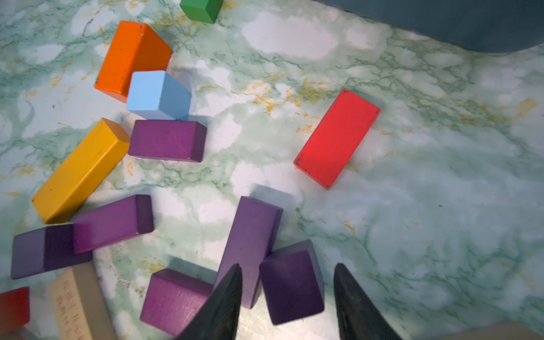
the point at column 337, row 230 observed depth:
13.2 cm
camera-nearest of the point at column 148, row 204 and the point at column 385, row 207:
the point at column 385, row 207
depth of the point at column 208, row 64:
17.5 cm
the point at column 224, row 208 distance from lens:
14.9 cm
farther object (the point at column 483, row 153 | the point at column 230, row 292):
the point at column 483, row 153
line length the point at column 208, row 64 to the point at column 148, row 204:
12.5 cm
direct distance the point at column 224, row 208–the point at column 337, row 230:
8.6 cm
